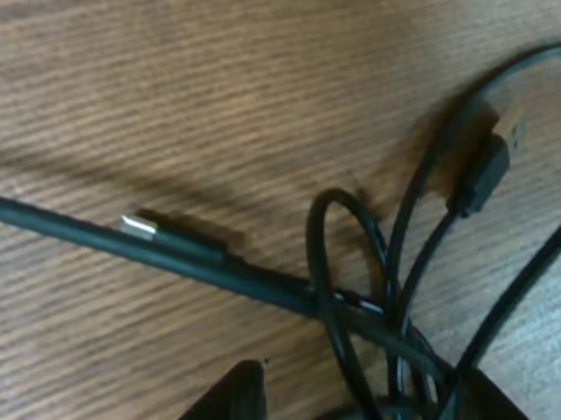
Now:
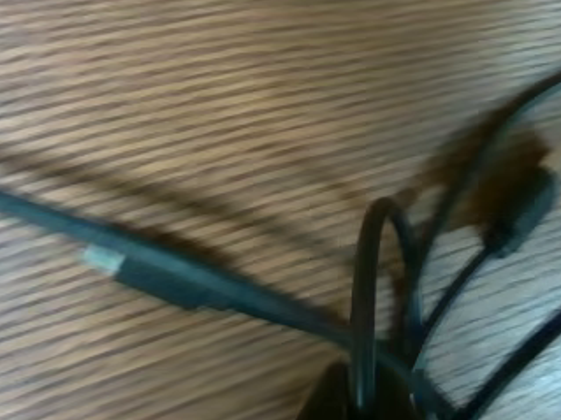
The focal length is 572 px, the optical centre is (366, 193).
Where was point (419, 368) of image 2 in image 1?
[407, 323]
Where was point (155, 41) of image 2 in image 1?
[159, 58]
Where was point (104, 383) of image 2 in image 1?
[137, 348]
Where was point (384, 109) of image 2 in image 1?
[356, 102]
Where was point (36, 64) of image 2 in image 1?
[64, 84]
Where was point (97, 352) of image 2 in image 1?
[130, 321]
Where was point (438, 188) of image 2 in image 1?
[409, 167]
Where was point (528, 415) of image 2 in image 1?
[507, 363]
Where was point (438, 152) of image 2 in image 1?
[407, 135]
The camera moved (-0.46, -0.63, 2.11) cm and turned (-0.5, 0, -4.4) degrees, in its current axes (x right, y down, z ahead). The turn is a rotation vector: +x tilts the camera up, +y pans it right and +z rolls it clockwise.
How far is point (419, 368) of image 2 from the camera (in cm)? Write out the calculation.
In image 1: (407, 323)
Lens distortion: small
With the camera's turn undone = (407, 323) rotated by (0.5, 0, 4.4) degrees = (397, 321)
Shift in y = 321 - 368 = -47 px
Pixels from centre = 321 - 193 = 128 px
Depth = (focal length * move down - pixels from centre * move ahead) / shift = (572 * (-0.63) - 128 * 2.11) / (-47) = (-360.36 - 270.08) / (-47) = -630.44 / (-47) = 13.4 cm
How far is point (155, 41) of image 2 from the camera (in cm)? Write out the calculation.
In image 1: (159, 58)
Lens distortion: small
With the camera's turn undone = (159, 58) rotated by (0.5, 0, 4.4) degrees = (170, 37)
Shift in x = 170 - 155 = 15 px
Pixels from centre = 170 - 366 = -196 px
Depth = (focal length * move right - pixels from centre * move ahead) / shift = (572 * (-0.46) - (-196) * 2.11) / 15 = (-263.12 - (-413.56)) / 15 = 150.44 / 15 = 10.0 cm
